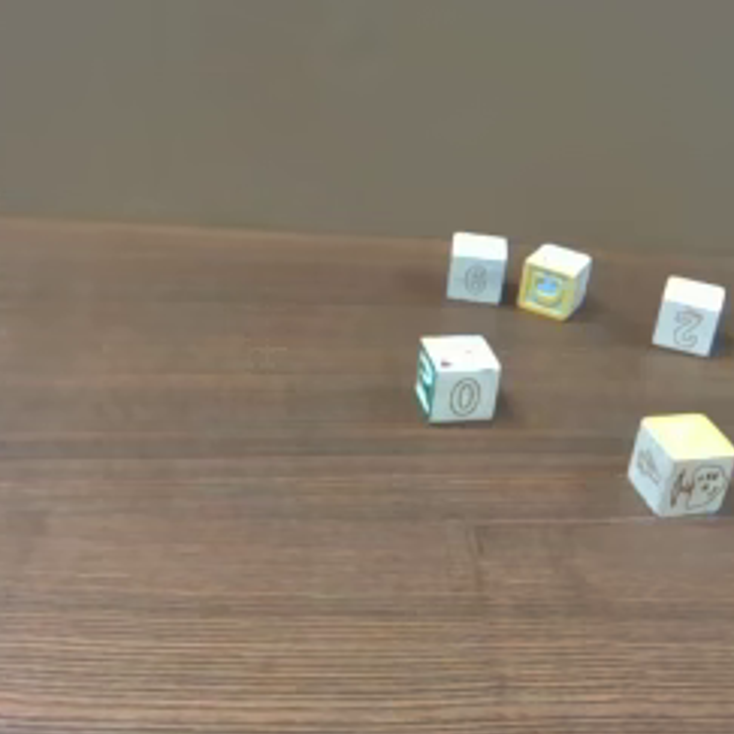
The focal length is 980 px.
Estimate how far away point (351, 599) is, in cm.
34.7
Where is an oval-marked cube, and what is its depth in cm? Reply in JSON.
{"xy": [684, 460], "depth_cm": 39.2}
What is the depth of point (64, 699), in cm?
29.9
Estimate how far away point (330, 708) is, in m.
0.305
